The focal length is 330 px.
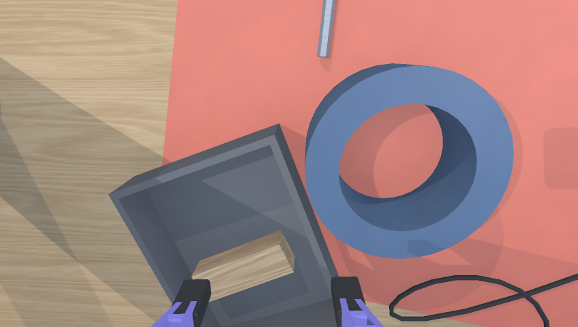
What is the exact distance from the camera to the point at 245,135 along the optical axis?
0.764 feet

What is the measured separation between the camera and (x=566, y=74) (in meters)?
0.209

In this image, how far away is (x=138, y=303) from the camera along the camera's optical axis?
28.6 cm

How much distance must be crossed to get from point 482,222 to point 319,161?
0.102m

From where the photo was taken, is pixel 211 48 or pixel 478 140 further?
pixel 211 48

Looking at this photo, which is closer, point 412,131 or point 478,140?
point 478,140

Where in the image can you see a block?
[247,265]

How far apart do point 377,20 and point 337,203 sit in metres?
0.117

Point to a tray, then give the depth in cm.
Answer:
[230,221], 25.2 cm

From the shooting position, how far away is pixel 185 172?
0.678 ft

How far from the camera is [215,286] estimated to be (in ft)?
0.812

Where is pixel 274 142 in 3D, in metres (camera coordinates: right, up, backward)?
(-0.009, 0.013, -0.197)

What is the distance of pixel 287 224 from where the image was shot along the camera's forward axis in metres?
0.250

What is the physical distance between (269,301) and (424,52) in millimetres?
222

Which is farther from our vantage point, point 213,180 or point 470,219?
point 213,180

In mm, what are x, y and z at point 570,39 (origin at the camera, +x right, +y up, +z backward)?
(174, 77, -203)

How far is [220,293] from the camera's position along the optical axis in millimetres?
249

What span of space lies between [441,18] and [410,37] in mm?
21

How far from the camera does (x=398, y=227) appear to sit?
0.202 m
